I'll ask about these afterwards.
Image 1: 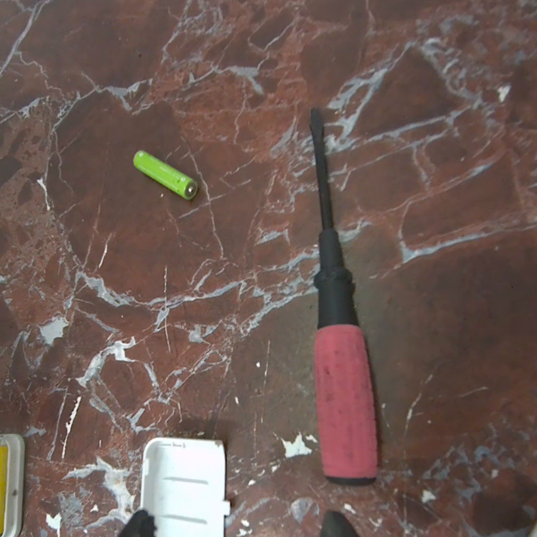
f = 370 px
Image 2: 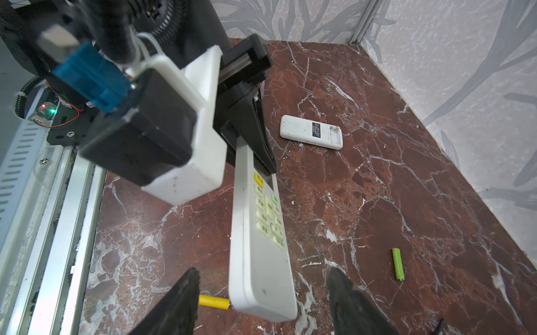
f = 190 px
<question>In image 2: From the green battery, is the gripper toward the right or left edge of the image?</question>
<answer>left</answer>
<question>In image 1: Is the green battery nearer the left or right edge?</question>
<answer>left</answer>
